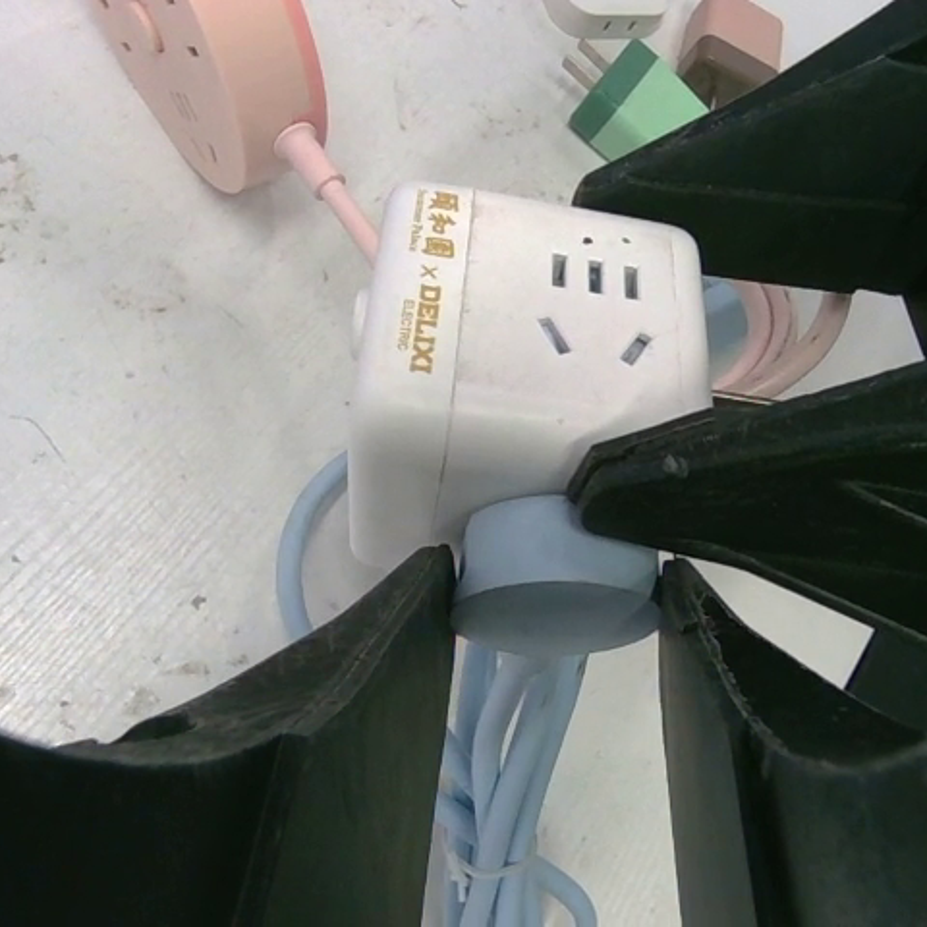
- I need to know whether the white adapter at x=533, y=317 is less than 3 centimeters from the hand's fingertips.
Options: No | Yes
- No
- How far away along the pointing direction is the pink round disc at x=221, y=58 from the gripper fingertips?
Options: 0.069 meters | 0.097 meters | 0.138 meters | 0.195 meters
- 0.138 meters
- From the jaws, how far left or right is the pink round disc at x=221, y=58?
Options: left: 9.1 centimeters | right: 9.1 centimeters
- left: 9.1 centimeters
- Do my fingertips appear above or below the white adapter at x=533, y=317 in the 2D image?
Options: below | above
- below
